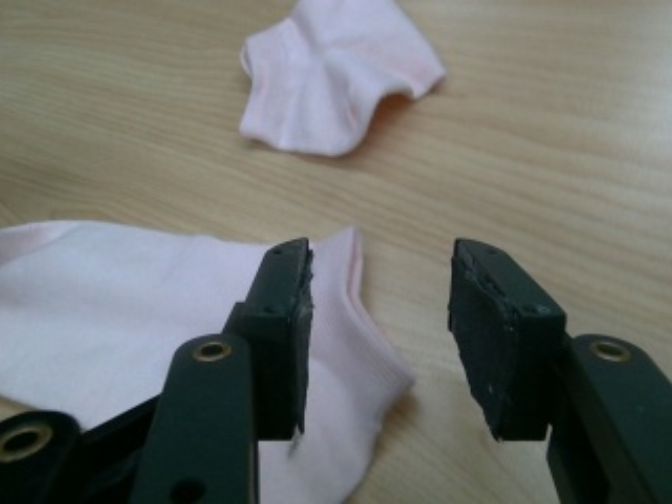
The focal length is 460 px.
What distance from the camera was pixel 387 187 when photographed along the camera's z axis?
17.8 centimetres

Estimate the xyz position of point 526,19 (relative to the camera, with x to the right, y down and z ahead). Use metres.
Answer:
(0.093, -0.114, 0.220)

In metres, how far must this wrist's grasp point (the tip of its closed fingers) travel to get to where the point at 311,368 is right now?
0.039

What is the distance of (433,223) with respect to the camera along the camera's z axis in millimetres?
163

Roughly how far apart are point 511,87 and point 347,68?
0.235 ft

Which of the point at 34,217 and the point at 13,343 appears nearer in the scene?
the point at 13,343

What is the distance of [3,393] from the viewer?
0.158 meters

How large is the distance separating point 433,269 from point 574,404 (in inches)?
3.69

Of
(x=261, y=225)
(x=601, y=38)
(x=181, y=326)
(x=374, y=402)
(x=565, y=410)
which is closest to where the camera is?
(x=565, y=410)

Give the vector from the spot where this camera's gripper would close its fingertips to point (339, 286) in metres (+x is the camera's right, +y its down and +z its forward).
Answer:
(-0.010, 0.003, 0.035)

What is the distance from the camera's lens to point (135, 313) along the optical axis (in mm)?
163

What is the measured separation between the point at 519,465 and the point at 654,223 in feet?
0.296

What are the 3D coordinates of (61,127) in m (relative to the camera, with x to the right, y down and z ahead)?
(-0.152, -0.069, 0.254)

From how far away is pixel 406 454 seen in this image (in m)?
0.122

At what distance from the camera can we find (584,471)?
0.060 m

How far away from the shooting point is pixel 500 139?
180mm

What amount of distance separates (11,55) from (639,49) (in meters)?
0.384

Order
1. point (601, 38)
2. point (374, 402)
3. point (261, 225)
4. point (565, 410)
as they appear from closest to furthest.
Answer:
point (565, 410), point (374, 402), point (261, 225), point (601, 38)

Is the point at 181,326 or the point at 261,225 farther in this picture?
the point at 261,225

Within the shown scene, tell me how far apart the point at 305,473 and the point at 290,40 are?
0.188 m

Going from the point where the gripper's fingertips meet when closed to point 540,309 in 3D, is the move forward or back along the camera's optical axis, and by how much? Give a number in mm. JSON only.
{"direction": "back", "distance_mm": 48}

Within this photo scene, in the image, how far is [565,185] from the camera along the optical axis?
161 millimetres

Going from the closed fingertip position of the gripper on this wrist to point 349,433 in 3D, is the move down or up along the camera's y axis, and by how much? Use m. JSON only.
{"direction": "down", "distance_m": 0.042}

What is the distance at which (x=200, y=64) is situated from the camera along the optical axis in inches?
10.27

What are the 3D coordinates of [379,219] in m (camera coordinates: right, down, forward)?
(0.016, -0.012, 0.169)

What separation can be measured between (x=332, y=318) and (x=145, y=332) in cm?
6.8
